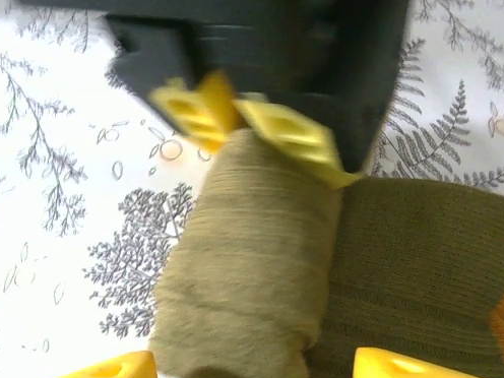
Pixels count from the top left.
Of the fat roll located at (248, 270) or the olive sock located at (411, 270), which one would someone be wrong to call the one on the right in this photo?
the fat roll
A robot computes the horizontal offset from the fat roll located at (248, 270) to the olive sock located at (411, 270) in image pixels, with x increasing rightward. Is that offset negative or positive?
positive
